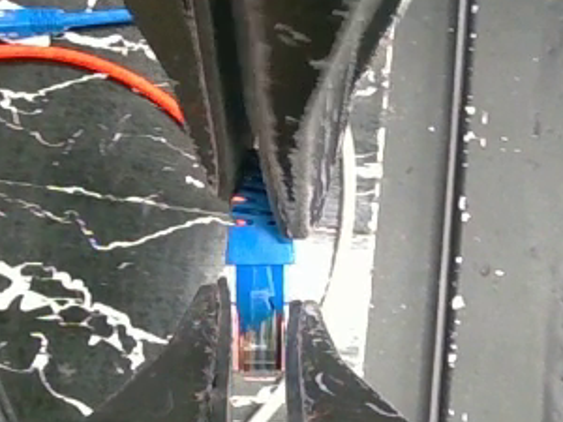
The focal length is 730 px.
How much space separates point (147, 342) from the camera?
0.337 metres

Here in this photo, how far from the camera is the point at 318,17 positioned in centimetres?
8.3

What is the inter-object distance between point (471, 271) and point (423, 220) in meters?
0.035

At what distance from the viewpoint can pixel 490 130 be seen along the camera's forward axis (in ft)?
1.241

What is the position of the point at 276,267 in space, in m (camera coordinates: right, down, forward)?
(-0.001, 0.011, 0.141)

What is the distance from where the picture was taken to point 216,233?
1.152 feet

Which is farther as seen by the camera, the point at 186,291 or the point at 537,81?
the point at 537,81

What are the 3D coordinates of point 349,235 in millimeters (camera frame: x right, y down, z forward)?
(33, 12, 359)

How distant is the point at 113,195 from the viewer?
34.8cm

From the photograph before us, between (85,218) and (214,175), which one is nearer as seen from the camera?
(214,175)

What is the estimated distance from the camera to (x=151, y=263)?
34.4 cm

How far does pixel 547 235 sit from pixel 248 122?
290mm

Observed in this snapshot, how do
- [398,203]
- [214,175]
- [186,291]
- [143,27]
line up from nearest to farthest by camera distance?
[143,27] < [214,175] < [186,291] < [398,203]

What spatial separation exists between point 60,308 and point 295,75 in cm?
26.9

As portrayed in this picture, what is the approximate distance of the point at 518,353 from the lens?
356 millimetres

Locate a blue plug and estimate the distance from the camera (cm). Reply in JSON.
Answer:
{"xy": [261, 254], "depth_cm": 14.0}

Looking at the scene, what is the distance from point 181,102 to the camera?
0.110 m

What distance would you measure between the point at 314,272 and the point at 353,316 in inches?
1.11
